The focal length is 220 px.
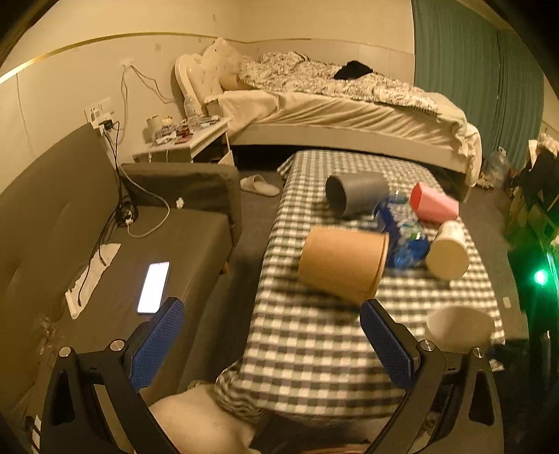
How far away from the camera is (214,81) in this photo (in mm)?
1263

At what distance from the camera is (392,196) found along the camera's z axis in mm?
284

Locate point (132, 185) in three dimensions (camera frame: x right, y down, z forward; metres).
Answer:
(-0.586, -0.229, 0.750)

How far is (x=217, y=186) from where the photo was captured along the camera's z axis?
692mm

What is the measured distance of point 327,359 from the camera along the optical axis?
200 millimetres

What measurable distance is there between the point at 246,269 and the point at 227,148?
81.4 cm

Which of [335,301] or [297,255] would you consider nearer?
[335,301]

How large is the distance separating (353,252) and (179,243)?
1.839 ft

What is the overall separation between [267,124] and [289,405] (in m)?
1.361

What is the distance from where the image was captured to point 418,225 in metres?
0.239

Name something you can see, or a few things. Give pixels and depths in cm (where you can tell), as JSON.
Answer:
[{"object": "held cup", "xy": [459, 328]}, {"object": "sofa", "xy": [167, 244], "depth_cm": 62.8}]

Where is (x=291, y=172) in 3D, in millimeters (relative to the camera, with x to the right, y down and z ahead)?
(46, -155, 480)

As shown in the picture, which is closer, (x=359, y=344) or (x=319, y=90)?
(x=359, y=344)

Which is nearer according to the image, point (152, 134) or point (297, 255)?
point (297, 255)

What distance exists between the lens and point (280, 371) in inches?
7.70

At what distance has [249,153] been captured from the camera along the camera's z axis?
162.7cm

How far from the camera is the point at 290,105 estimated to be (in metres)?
1.110

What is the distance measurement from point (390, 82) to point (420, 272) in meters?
1.795
